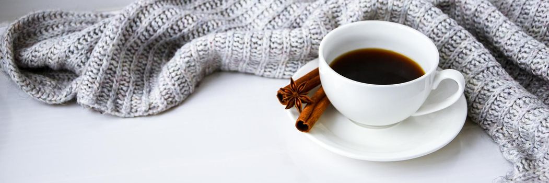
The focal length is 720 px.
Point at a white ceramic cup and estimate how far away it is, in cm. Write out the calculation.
Pixel: (383, 95)
Endpoints: (319, 61), (462, 90)
Size in pixels = √((462 - 319)² + (90 - 61)²) = 146 px
Actual size ≈ 11.3 cm
Depth = focal length × actual size / size in pixels = 720 × 11.3 / 146 = 55.7 cm
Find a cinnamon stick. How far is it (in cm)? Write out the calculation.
Pixel: (312, 111)
Endpoints: (300, 130), (324, 93)
Size in pixels = √((324 - 300)² + (130 - 93)²) = 44 px
Actual size ≈ 3.6 cm
Depth = focal length × actual size / size in pixels = 720 × 3.6 / 44 = 58.9 cm
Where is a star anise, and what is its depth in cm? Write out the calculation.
Pixel: (295, 95)
Endpoints: (290, 78), (301, 111)
Size in pixels = √((301 - 290)² + (111 - 78)²) = 35 px
Actual size ≈ 2.9 cm
Depth = focal length × actual size / size in pixels = 720 × 2.9 / 35 = 59.7 cm
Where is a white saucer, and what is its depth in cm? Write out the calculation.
Pixel: (389, 137)
Endpoints: (292, 124), (462, 126)
Size in pixels = √((462 - 292)² + (126 - 124)²) = 170 px
Actual size ≈ 13.5 cm
Depth = focal length × actual size / size in pixels = 720 × 13.5 / 170 = 57.2 cm
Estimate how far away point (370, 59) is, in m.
0.592
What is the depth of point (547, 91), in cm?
60.6
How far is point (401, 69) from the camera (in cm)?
58.1
